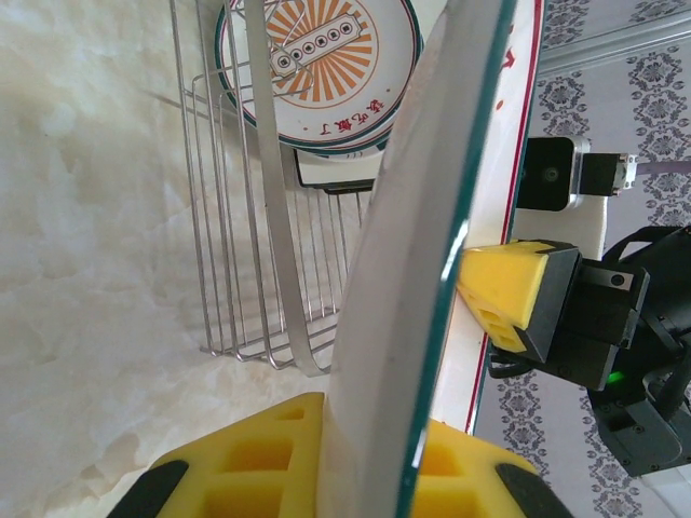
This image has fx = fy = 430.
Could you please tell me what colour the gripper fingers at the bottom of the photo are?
Yellow and black
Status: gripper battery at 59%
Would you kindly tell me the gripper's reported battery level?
59%
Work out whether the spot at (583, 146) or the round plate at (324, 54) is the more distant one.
round plate at (324, 54)
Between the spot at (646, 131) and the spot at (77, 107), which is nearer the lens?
spot at (77, 107)
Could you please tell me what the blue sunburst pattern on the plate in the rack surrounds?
The sunburst is orange, not blue
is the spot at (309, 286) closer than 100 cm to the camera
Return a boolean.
True
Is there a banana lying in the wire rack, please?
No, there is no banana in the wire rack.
